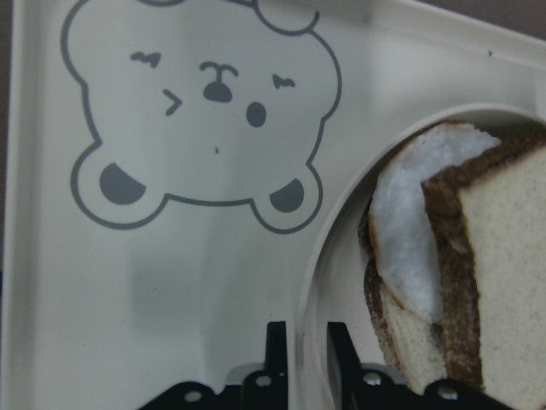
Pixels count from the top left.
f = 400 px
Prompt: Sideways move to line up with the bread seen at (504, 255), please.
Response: 7.7 cm to the right or so.

